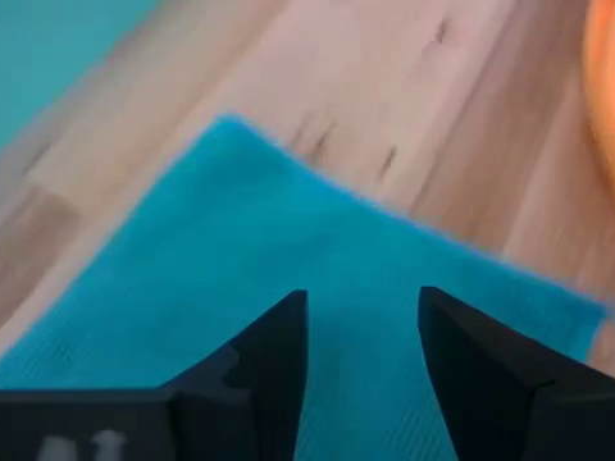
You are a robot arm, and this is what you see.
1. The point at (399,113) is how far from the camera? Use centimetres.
16.6 centimetres
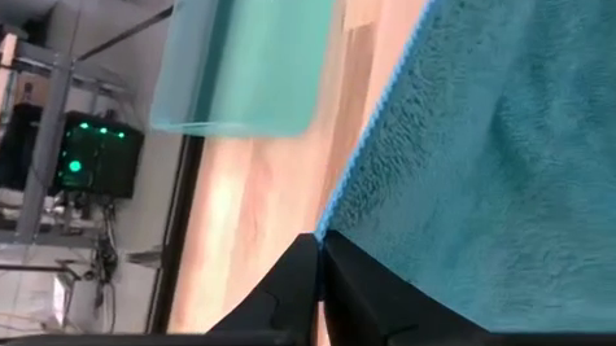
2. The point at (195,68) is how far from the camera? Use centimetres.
47.4 centimetres
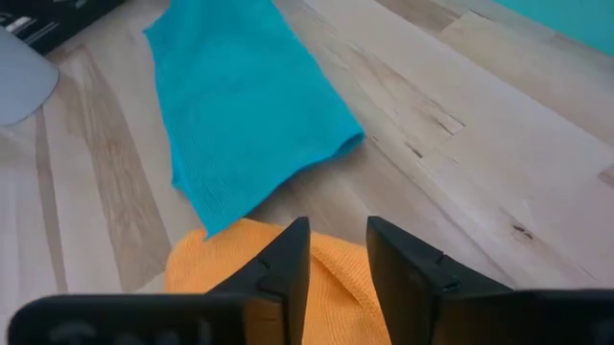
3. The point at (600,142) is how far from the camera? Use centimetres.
18.2 centimetres
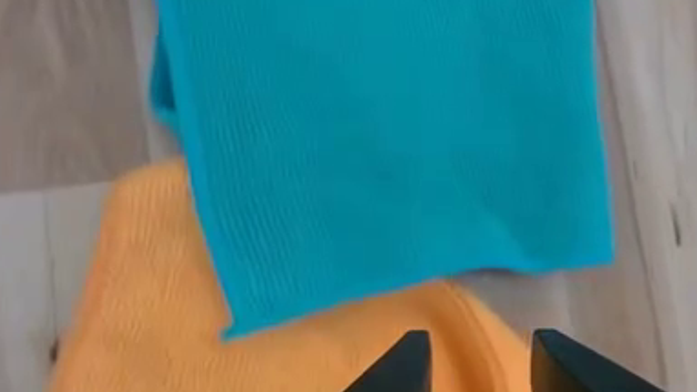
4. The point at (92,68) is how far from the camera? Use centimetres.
19.7 centimetres
